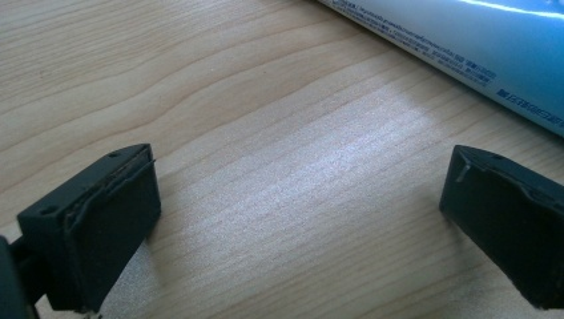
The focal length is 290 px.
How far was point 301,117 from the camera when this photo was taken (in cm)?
11.2

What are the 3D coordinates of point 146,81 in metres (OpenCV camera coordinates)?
(-0.055, -0.032, 0.117)

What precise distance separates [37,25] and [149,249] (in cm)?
11.5

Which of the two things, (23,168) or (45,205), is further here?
(23,168)

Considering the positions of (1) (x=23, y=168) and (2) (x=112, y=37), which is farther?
(2) (x=112, y=37)

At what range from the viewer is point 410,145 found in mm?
109

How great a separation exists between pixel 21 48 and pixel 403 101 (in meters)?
0.162

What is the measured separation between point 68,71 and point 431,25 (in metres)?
0.144

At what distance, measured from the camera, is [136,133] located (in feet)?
0.356

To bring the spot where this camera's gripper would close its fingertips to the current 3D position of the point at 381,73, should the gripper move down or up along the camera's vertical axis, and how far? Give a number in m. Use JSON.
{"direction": "up", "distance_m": 0.038}

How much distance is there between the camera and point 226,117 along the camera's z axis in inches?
4.40

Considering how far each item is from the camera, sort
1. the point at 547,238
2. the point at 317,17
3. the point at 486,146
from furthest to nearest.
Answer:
1. the point at 317,17
2. the point at 486,146
3. the point at 547,238

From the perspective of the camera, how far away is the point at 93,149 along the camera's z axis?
4.17 inches

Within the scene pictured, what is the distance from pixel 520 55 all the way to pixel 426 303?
3.40 inches

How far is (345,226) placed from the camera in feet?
0.319

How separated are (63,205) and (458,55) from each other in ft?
0.411

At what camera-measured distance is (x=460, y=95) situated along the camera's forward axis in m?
0.118

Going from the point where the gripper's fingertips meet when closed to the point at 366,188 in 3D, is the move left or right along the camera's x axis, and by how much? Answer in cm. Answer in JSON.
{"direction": "right", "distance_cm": 2.0}

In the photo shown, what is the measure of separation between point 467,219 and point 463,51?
0.069 m

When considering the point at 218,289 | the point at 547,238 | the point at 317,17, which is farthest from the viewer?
the point at 317,17

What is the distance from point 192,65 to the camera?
0.120 metres

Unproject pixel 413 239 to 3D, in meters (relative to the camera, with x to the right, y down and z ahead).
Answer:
(0.044, 0.027, 0.096)

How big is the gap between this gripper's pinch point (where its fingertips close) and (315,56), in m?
0.048

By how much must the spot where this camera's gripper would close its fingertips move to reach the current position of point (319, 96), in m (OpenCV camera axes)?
(0.005, -0.027, 0.004)

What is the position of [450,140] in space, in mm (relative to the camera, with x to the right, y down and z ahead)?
(65, -8, 110)

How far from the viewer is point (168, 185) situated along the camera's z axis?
0.333 ft
